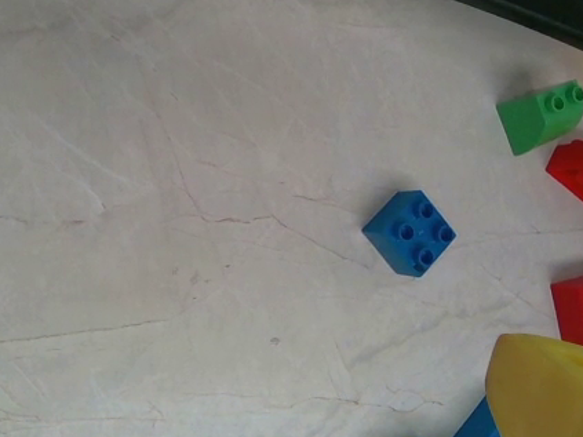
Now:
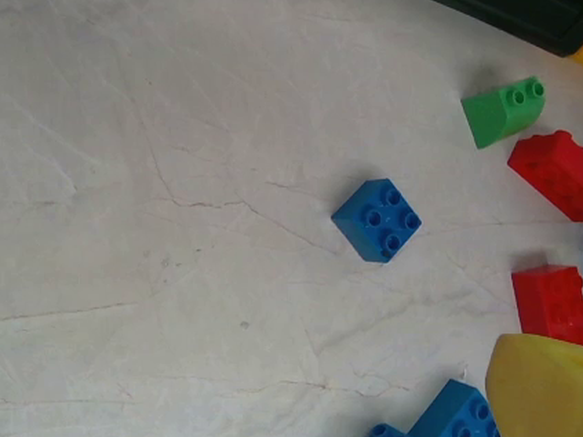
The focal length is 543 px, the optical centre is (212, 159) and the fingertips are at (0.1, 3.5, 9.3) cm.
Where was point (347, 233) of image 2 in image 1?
[379, 246]
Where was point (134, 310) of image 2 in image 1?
[164, 328]
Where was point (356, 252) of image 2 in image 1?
[388, 265]
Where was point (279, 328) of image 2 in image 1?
[309, 344]
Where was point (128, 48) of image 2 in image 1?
[153, 64]
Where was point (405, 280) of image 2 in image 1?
[440, 293]
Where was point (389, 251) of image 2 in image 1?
[422, 265]
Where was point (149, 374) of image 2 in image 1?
[180, 391]
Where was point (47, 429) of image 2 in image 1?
out of view
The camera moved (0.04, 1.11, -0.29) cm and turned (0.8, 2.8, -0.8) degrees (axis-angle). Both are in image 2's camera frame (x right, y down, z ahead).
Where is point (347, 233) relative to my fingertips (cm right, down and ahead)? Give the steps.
In image 1: (379, 246)
Lens distortion: small
Corrected for the turn = (379, 246) rotated by (-0.8, -2.8, 0.8) degrees = (349, 255)
Parallax in y = 255 - 233 = 22 px
Pixels from centre = 255 - 159 = 96 px
Depth = (focal length · move down - pixels from centre · move ahead) / parallax = (543 · 1.11 - 96 · (-0.29)) / 22 = (602.73 - (-27.84)) / 22 = 630.57 / 22 = 28.7 cm
Right of the camera = (x - centre x) · depth / focal length = (347 - 212) · 28.7 / 543 = 7.1 cm
Down from the camera = (y - centre y) · depth / focal length = (233 - 159) · 28.7 / 543 = 3.9 cm
From the fingertips = (right, down, depth) - fingertips = (7.1, 3.9, 28.7) - (0.1, 3.5, 9.3) = (7.0, 0.4, 19.4) cm
Would closing now pinch that exact spot? no
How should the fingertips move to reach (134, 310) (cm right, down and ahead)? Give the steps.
In image 1: (164, 328)
Lens distortion: small
Corrected for the turn = (164, 328) rotated by (-0.8, -2.8, 0.8) degrees = (134, 336)
Parallax in y = 336 - 310 = 26 px
Pixels from centre = 336 - 159 = 177 px
Depth = (focal length · move down - pixels from centre · move ahead) / parallax = (543 · 1.11 - 177 · (-0.29)) / 26 = (602.73 - (-51.33)) / 26 = 654.06 / 26 = 25.2 cm
Right of the camera = (x - centre x) · depth / focal length = (134 - 212) · 25.2 / 543 = -3.6 cm
Down from the camera = (y - centre y) · depth / focal length = (310 - 159) · 25.2 / 543 = 7.0 cm
From the fingertips = (right, down, depth) - fingertips = (-3.6, 7.0, 25.2) - (0.1, 3.5, 9.3) = (-3.7, 3.5, 15.9) cm
Would closing now pinch that exact spot? no
